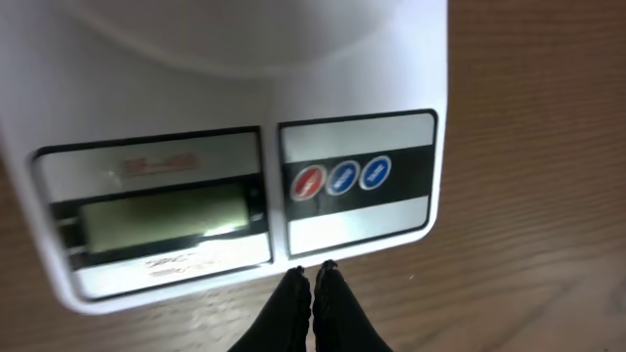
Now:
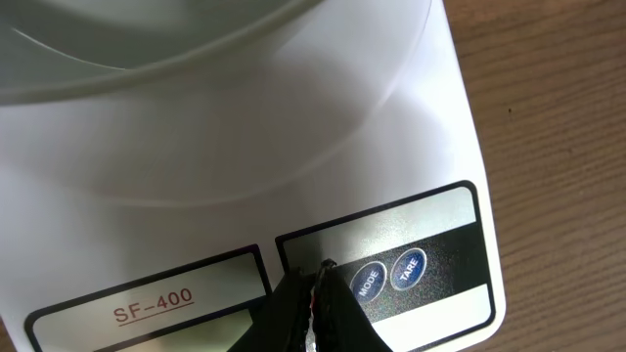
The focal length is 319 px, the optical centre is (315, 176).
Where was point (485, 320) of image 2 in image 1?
[420, 224]
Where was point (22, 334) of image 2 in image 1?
[28, 166]
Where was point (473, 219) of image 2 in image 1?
[430, 142]
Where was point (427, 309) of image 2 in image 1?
[383, 208]
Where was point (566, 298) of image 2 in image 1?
[475, 224]
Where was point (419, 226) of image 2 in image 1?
[390, 139]
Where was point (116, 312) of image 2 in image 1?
[124, 163]
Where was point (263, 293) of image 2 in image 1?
[257, 172]
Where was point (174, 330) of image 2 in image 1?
[174, 189]
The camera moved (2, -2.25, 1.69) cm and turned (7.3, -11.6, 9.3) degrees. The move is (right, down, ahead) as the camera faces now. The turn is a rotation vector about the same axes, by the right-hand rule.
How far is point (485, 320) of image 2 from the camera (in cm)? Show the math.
Same point in image 1: (420, 224)
Lens distortion: small
Without the rotation = (420, 224) rotated by (-7.3, 11.6, -9.3) degrees = (513, 248)
Shift in y = 248 - 320 = -72 px
Pixels from centre = 248 - 176 = 72 px
Depth = (focal length * move down - pixels from centre * move ahead) / shift = (319 * (-2.25) - 72 * 1.69) / (-72) = (-717.75 - 121.68) / (-72) = -839.43 / (-72) = 11.7 cm
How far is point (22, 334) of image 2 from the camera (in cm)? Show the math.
Same point in image 1: (28, 166)
Lens distortion: small
Without the rotation = (28, 166) rotated by (-7.3, 11.6, -9.3) degrees = (130, 241)
Shift in x = 130 - 22 = 108 px
Pixels from centre = 130 - 315 = -185 px
Depth = (focal length * move right - pixels from centre * move ahead) / shift = (319 * 2 - (-185) * 1.69) / 108 = (638 - (-312.65)) / 108 = 950.65 / 108 = 8.8 cm
